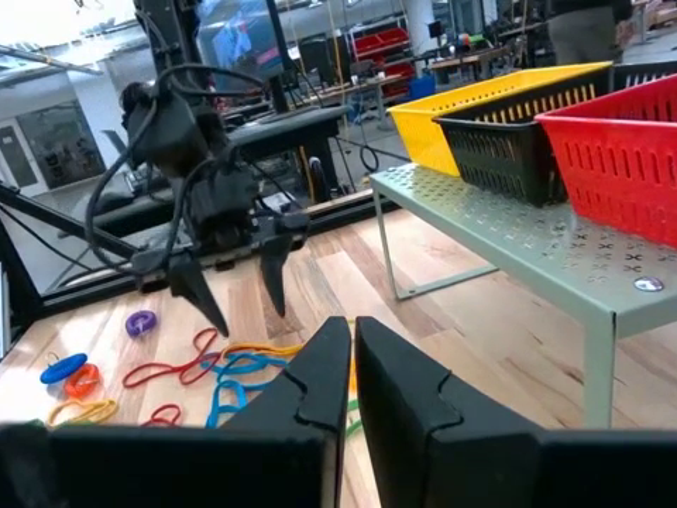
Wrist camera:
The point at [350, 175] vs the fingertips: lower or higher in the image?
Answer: Higher.
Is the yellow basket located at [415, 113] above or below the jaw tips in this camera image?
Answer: Above.
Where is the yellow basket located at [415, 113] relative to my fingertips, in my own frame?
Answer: Right 76 millimetres; up 35 millimetres; forward 298 millimetres.
